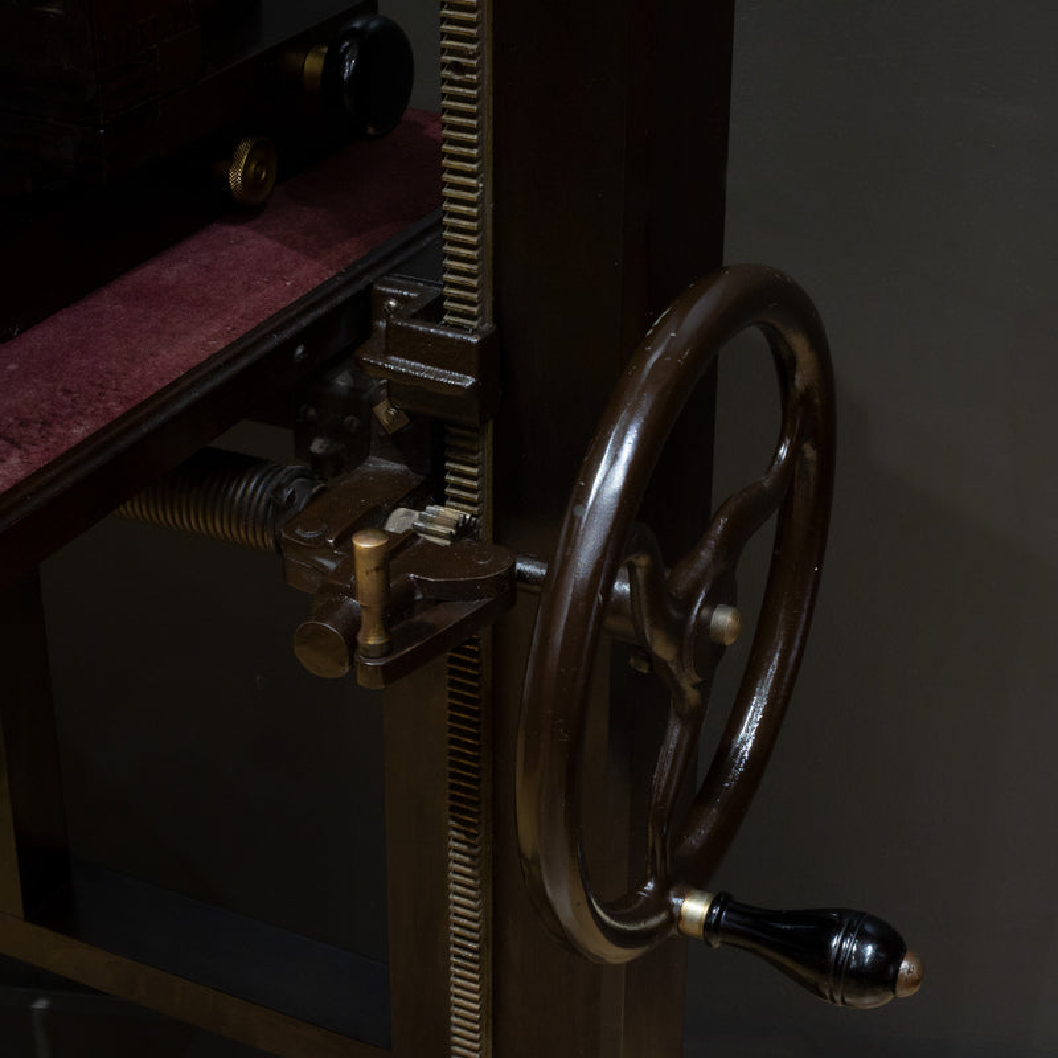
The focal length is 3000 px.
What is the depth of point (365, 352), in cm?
142.6
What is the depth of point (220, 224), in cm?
152.2
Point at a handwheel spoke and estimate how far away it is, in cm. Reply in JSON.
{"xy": [741, 519], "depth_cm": 133.9}
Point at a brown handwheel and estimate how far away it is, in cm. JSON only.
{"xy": [691, 652], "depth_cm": 130.7}
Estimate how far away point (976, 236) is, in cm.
176.7
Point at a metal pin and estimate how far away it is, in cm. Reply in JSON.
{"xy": [372, 591], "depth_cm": 129.7}
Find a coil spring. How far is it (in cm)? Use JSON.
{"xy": [224, 499], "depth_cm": 146.2}
